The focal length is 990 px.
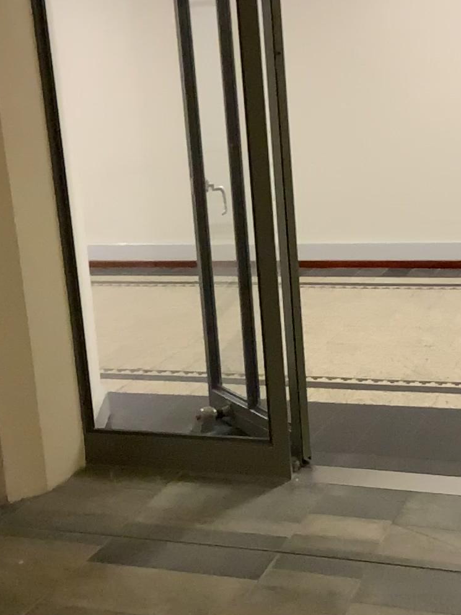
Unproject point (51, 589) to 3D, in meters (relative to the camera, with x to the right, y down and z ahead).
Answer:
(-0.54, 0.85, 3.07)

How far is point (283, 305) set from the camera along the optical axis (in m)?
3.60

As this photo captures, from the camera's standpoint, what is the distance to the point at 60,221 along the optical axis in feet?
12.6

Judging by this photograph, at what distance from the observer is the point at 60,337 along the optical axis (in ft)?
12.7

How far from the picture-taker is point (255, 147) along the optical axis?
3.46m

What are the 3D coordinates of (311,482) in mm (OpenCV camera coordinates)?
(302, 648, 3694)

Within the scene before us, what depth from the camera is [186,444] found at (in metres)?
3.98

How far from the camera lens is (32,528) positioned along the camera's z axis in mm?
3509

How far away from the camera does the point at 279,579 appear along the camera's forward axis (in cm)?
298

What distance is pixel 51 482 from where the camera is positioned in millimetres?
3855

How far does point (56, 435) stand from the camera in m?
3.87
